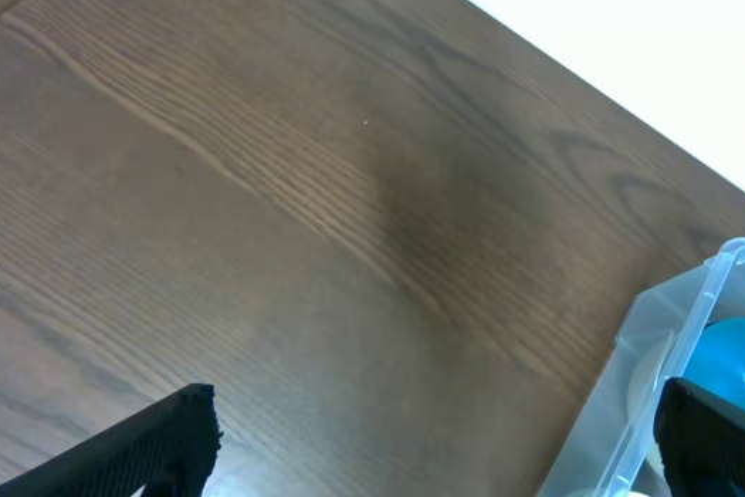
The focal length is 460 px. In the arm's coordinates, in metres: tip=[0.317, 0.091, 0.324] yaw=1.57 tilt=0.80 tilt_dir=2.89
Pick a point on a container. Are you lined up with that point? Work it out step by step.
Container: pixel (744, 284)
Spot straight below the gripper: (329, 392)
Error right in the image ≈ 0.348 m
Error up in the image ≈ 0.093 m
Image right, in the arm's axes = (cos(yaw), sin(yaw)) = (cos(1.57), sin(1.57)) = (0.001, 1.000)
Image up, in the arm's axes = (-sin(yaw), cos(yaw)) = (-1.000, 0.001)
Move = error right × image right + error up × image up = 0.348 × (0.001, 1.000) + 0.093 × (-1.000, 0.001) = (-0.093, 0.348) m
New position = tip + move = (0.317, 0.091) + (-0.093, 0.348) = (0.224, 0.439) m
Distance to move = √((-0.093)² + 0.348²) = 0.360 m
Lined up (within 0.02 m)? 0.360 ≥ 0.02, so no
